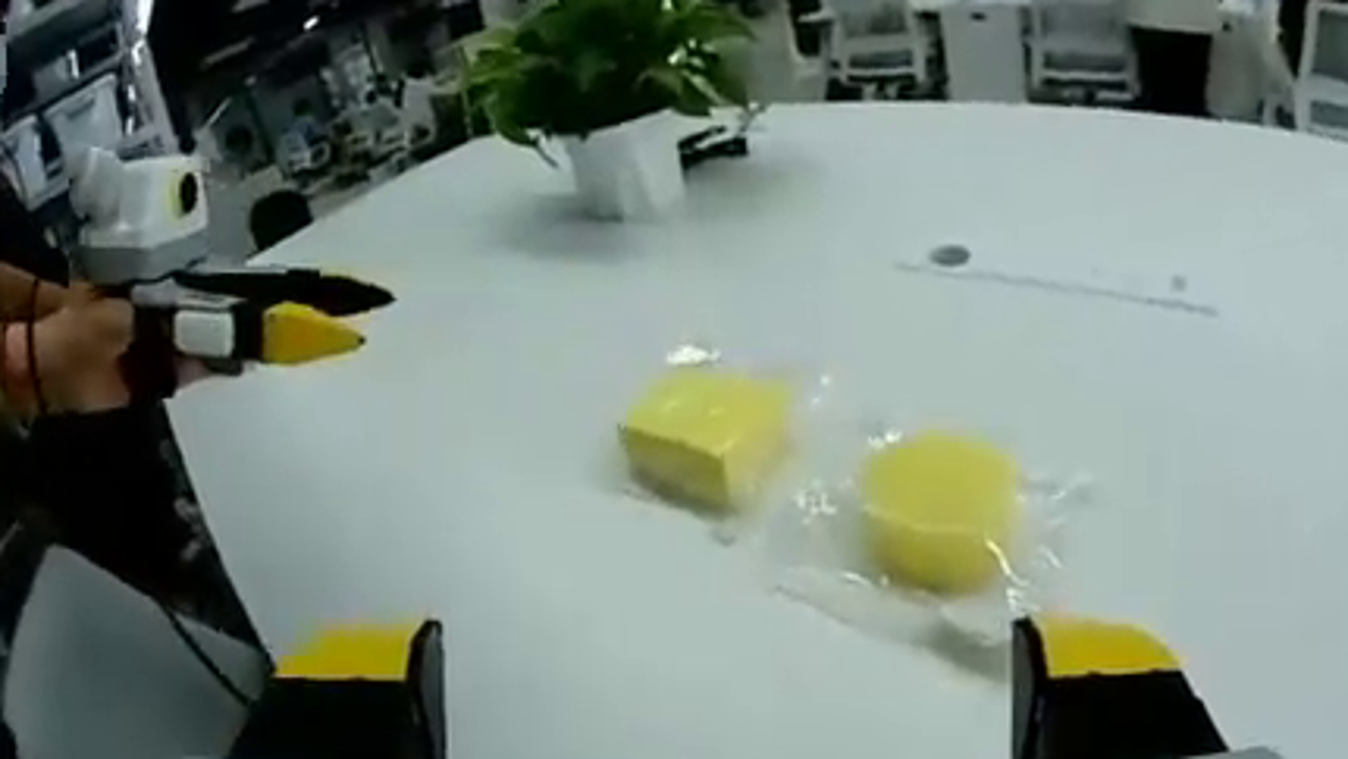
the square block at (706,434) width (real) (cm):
10.1
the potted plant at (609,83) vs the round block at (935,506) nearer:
round block
